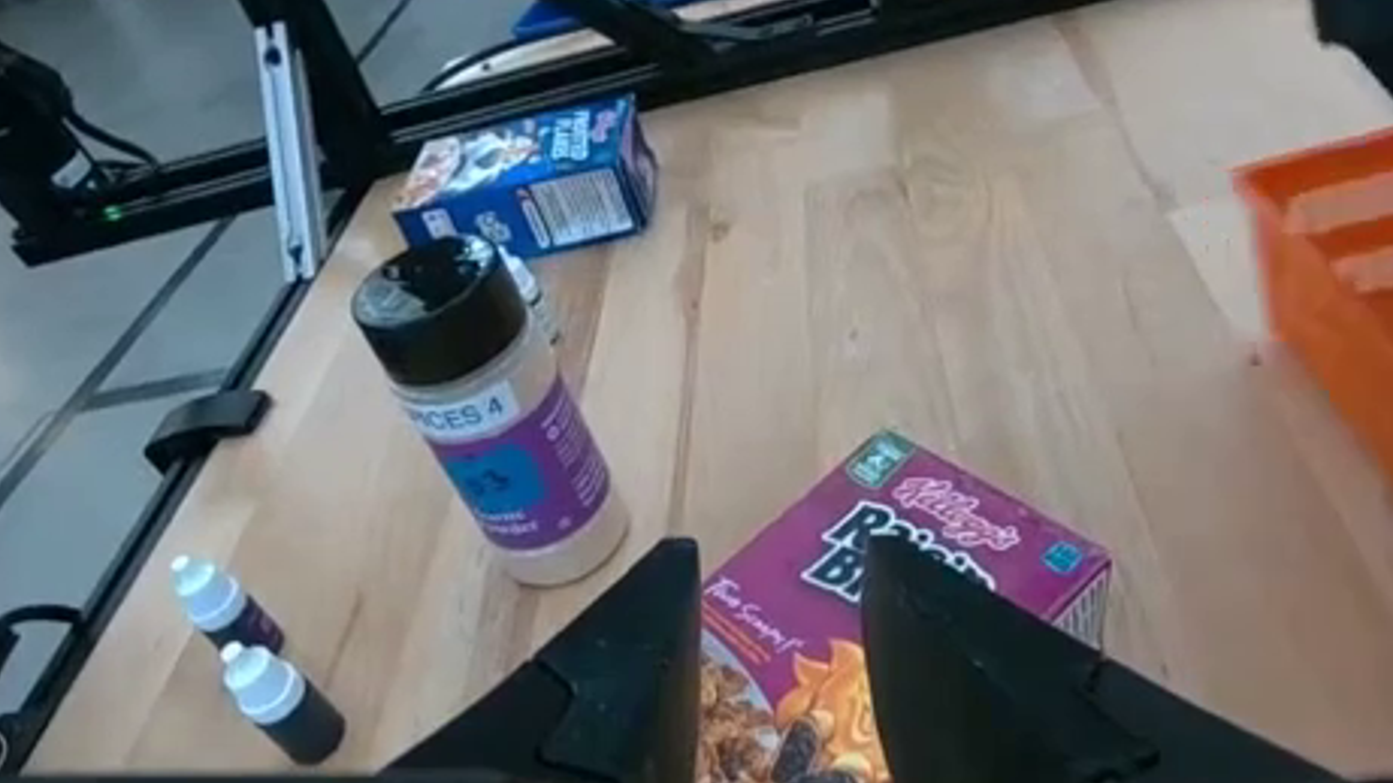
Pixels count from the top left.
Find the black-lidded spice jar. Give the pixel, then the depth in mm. (491, 403), 273 millimetres
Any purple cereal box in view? yes
